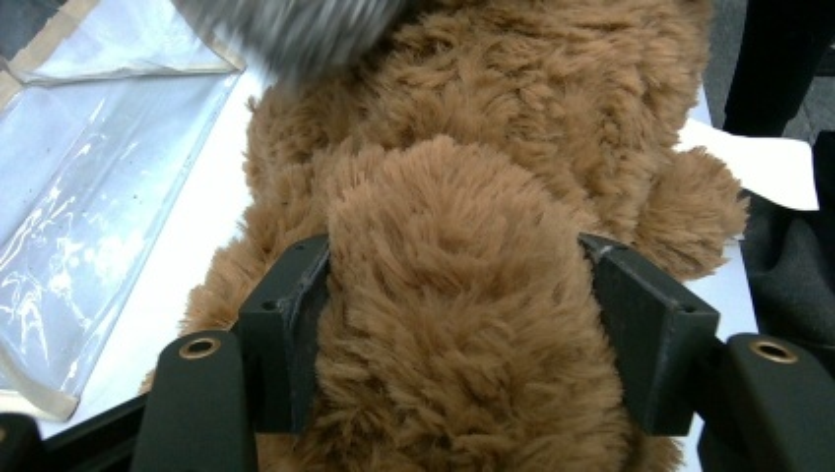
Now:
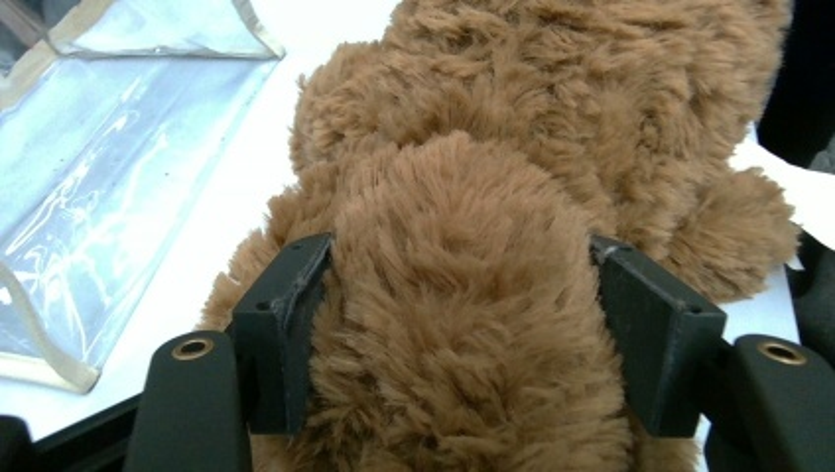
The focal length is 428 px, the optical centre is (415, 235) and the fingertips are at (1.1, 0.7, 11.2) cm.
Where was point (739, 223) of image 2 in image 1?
[684, 198]
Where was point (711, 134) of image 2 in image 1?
[663, 125]
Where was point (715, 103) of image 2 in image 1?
[665, 95]
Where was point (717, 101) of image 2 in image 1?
[666, 93]
